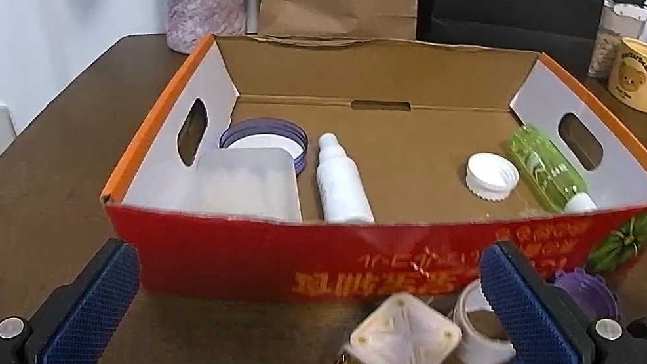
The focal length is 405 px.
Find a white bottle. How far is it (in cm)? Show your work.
Pixel: (341, 180)
Edges: (317, 187), (360, 174)
Apparent span = sqrt((360 - 317)**2 + (187 - 174)**2) = 45 px
Real span ~ 2.8 cm
Distance = focal length * real span / apparent span = 405 * 2.8 / 45 = 25.2 cm
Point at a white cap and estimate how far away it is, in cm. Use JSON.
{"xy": [492, 175], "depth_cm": 27.2}
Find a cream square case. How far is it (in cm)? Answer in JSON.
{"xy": [400, 354], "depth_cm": 14.5}
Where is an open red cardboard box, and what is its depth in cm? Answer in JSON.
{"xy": [247, 259], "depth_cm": 17.5}
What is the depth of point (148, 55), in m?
0.50
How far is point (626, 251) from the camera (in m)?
0.18
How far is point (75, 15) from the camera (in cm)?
57.0
